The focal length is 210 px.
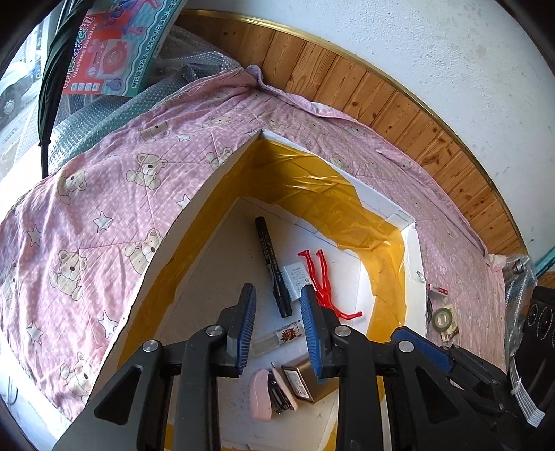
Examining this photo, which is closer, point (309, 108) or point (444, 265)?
point (444, 265)

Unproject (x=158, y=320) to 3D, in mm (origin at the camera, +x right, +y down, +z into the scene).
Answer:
(-109, 78, 161)

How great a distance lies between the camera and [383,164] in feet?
1.728

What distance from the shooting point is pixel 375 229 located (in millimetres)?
267

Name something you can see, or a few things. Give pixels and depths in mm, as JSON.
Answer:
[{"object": "white cardboard box", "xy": [312, 187], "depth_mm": 251}, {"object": "tape roll", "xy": [442, 317], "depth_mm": 306}, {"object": "small red-white packet", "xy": [438, 289], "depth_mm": 313}, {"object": "black marker", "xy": [269, 256], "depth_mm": 262}, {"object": "pink stapler", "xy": [263, 394], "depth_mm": 165}]

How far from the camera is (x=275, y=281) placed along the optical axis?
0.247 metres

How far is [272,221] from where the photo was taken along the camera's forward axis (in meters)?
0.297

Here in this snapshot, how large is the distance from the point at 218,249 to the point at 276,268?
0.246 feet

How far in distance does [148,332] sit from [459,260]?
74.8 cm

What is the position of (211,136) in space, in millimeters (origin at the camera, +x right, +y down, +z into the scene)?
(-112, -169, 326)

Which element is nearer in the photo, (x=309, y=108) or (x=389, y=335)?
(x=389, y=335)

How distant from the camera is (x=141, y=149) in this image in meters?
0.264

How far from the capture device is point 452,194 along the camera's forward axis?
55.0cm

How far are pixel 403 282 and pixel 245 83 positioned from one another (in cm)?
55.7

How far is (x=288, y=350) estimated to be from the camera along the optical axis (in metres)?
0.219

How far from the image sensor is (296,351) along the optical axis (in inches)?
8.68

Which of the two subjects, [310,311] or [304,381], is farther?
[304,381]

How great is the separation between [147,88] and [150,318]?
488 millimetres
